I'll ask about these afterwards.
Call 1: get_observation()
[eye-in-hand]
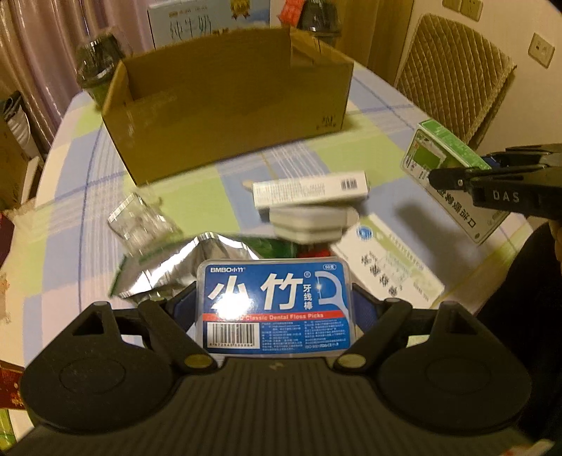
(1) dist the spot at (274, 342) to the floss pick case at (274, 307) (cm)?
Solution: 1.7 centimeters.
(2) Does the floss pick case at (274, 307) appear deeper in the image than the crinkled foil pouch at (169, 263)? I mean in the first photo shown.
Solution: Nope.
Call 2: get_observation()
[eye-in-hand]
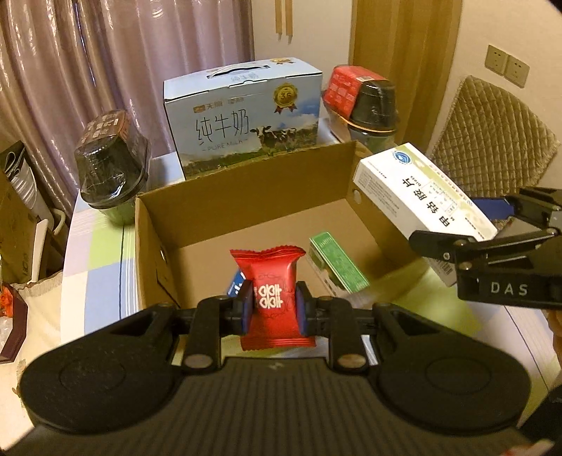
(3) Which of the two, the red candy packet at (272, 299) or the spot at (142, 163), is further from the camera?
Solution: The spot at (142, 163).
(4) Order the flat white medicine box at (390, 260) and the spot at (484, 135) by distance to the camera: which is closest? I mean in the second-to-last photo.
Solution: The flat white medicine box at (390, 260).
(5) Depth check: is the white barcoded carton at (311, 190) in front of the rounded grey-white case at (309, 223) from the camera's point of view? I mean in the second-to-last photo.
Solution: Nope.
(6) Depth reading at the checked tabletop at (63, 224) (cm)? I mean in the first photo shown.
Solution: 29.8 centimeters.
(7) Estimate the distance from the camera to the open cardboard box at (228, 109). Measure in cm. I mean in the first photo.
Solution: 30.0 centimeters.
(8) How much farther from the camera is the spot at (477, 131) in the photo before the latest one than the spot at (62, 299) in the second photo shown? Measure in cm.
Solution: 35.2 centimeters.
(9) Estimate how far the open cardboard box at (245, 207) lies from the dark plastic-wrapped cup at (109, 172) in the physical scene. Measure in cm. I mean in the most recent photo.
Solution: 22.4 centimeters.
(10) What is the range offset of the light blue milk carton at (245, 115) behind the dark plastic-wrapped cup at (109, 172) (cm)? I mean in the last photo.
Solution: 7.6 centimeters.
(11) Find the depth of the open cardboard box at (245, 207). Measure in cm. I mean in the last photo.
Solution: 39.6 centimeters.
